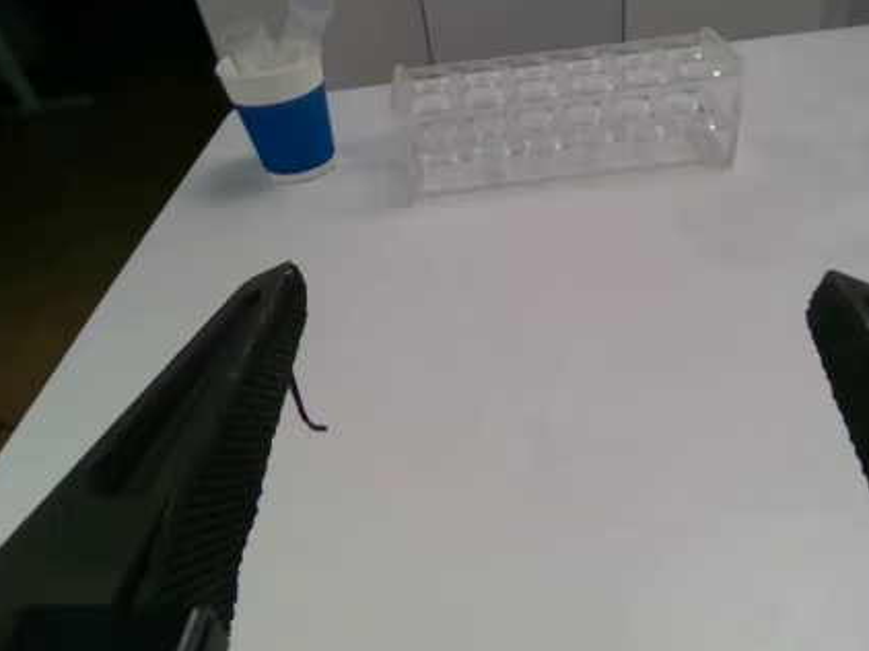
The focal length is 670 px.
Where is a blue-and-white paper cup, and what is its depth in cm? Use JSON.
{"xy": [281, 99], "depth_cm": 48.3}
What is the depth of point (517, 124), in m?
0.47
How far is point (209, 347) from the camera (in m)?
0.09
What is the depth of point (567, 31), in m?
1.33
